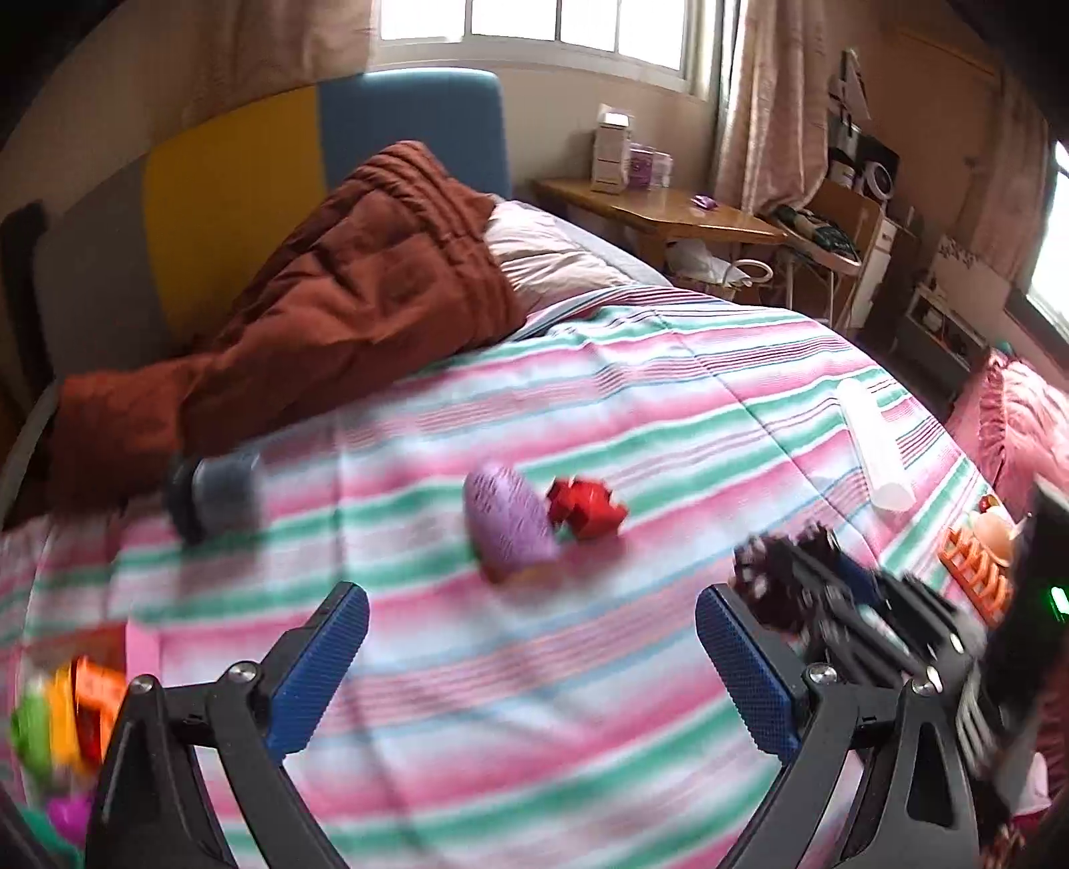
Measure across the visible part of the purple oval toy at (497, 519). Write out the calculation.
Physical size ≈ 4.4 cm
Opposite edges: (468, 529), (545, 504)
Size in the image = √((545 − 468)² + (529 − 504)²) = 81 px
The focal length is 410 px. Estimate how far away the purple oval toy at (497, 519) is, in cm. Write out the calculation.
Depth = focal length × physical size / size in the image = 410 × 4.4 / 81 = 22.3 cm
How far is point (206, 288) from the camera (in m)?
0.54
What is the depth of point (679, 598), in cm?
20.8
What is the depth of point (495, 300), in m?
0.37
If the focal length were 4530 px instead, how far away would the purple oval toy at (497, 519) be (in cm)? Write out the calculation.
Depth = focal length × physical size / size in the image = 4530 × 4.4 / 81 = 246.1 cm
